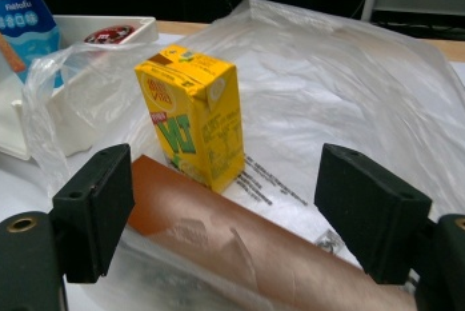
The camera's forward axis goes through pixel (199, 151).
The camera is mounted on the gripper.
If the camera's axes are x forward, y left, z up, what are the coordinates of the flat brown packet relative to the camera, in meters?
(0.152, -0.017, -0.049)
